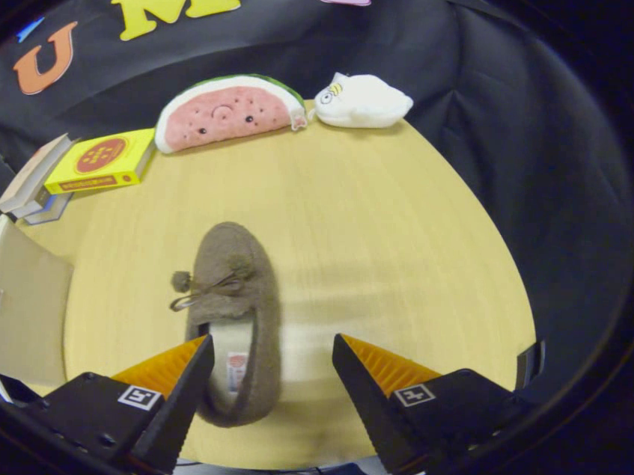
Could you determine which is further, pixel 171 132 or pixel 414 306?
pixel 171 132

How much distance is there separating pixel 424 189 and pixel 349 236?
183 millimetres

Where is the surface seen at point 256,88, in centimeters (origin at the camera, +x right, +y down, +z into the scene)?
(-10.1, -32.3, 36.1)

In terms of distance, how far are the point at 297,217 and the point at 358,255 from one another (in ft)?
0.335

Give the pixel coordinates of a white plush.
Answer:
[361,101]

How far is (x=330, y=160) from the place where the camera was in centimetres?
40.8

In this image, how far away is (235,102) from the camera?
36.1 cm

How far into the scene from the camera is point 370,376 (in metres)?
0.096

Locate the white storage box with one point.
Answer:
[16, 304]

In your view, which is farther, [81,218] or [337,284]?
[81,218]

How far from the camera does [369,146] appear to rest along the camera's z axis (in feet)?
1.456

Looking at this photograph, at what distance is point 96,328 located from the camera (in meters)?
0.199

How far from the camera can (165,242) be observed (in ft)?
0.956

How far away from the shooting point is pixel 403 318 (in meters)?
0.252

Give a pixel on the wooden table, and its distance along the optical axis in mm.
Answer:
(379, 229), 324 mm

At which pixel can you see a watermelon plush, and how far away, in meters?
[227,114], 0.371 meters

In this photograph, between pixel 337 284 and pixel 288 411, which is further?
pixel 337 284

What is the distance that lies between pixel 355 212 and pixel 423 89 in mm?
735

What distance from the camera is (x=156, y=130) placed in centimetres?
36.3

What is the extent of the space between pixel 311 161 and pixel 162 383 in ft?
1.332

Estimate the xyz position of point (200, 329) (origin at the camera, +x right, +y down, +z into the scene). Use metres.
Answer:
(-0.108, 0.104, 0.198)
